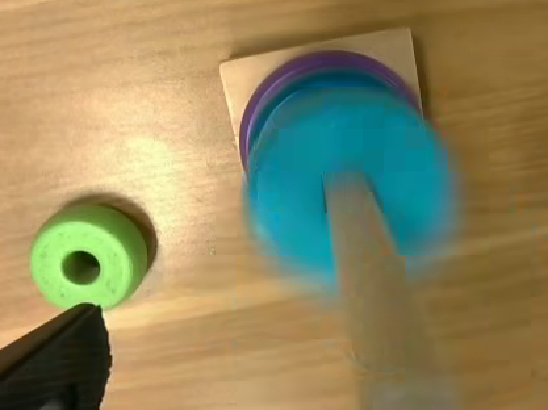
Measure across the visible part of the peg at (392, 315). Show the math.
Physical size ≈ 1.3 cm
Edge pixels: (345, 324), (419, 310)
Apparent size = √((419 − 345)² + (324 − 310)²) = 75 px
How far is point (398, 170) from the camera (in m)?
0.175
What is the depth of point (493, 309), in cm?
27.8
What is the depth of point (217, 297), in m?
0.269
